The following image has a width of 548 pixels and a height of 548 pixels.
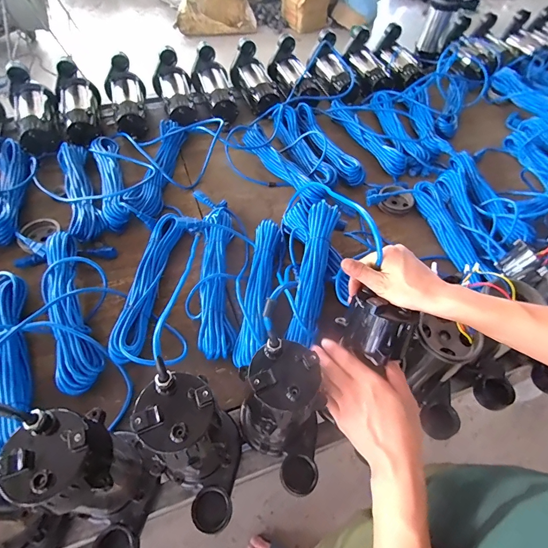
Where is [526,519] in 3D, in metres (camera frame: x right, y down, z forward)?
(0.217, 0.211, 0.304)

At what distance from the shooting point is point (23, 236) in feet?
2.471

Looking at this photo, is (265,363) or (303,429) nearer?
(265,363)

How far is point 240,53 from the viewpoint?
112.6 cm

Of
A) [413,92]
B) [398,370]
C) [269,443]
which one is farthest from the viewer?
[413,92]

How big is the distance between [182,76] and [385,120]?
670 millimetres

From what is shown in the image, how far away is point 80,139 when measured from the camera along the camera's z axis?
3.135 feet

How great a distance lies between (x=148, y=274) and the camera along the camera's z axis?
699mm

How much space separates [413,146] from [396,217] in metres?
0.280

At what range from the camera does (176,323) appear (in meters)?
0.675

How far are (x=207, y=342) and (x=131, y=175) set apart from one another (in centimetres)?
60.7

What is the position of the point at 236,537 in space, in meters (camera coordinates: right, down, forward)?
(-0.123, 0.857, 1.131)

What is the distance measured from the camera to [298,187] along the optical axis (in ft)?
2.846

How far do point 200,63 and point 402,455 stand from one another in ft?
3.952

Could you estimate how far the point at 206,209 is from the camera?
88.1 cm

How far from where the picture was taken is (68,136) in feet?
3.144

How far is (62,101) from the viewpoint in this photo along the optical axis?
1.035 meters

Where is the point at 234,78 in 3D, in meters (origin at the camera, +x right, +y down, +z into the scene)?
(-0.138, -0.689, 1.202)

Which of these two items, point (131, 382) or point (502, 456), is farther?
point (502, 456)

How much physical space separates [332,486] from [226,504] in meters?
0.926

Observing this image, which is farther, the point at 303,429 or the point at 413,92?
the point at 413,92

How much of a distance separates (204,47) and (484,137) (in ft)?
3.128

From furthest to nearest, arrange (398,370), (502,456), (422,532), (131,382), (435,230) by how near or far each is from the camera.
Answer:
(502,456)
(435,230)
(131,382)
(398,370)
(422,532)
